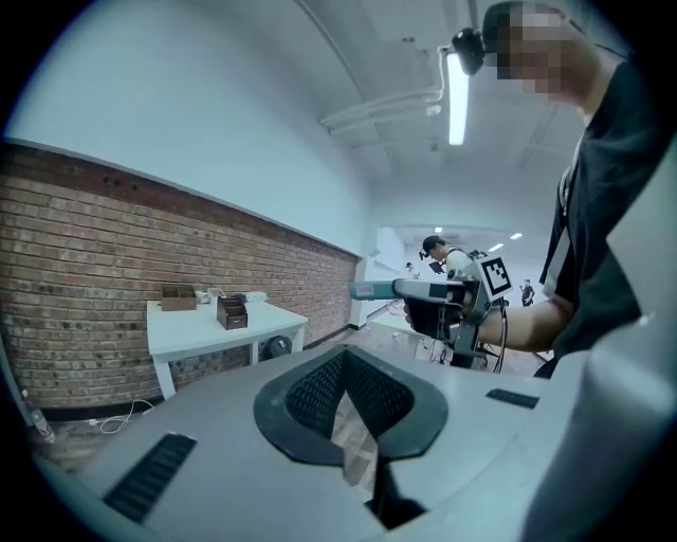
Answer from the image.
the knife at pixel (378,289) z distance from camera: 0.8 feet.
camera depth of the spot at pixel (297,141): 4.0 feet.
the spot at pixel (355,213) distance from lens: 7.9 feet.
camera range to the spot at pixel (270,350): 4.3 feet.
